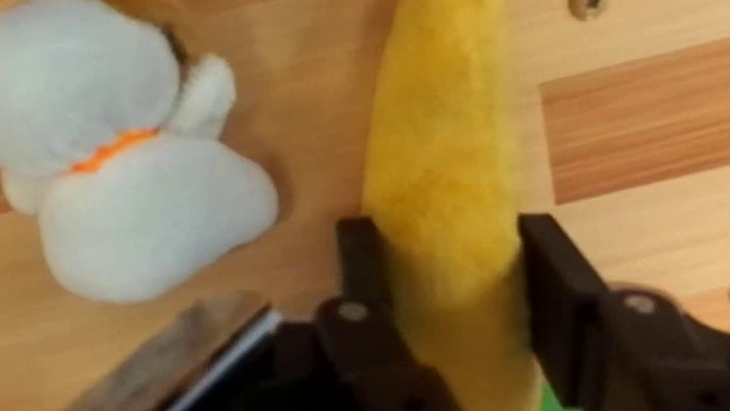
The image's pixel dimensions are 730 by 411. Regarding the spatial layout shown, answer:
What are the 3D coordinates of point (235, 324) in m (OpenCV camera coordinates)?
(-0.019, 0.017, 0.122)

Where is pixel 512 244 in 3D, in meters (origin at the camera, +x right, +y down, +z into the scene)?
(0.028, 0.007, 0.160)

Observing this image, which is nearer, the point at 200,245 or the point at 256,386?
the point at 256,386

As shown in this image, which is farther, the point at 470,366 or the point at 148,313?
the point at 148,313

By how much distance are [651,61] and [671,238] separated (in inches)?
1.75

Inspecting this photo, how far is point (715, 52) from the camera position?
18.9 cm

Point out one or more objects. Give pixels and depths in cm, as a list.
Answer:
- carrot plush [445,89]: 15.5 cm
- small white plush [145,208]: 15.1 cm

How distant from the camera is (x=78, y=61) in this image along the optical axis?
0.14 meters

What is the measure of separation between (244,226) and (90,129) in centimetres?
3.8

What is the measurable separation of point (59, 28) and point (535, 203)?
11.4 centimetres

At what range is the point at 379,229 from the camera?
168 millimetres

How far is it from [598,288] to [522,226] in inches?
1.12

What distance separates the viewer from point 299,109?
0.19m

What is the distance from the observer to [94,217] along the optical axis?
0.491ft

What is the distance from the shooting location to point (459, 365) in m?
0.16

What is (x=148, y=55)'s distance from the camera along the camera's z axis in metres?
0.15

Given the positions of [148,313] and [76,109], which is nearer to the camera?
[76,109]

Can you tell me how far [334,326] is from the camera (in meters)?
0.13
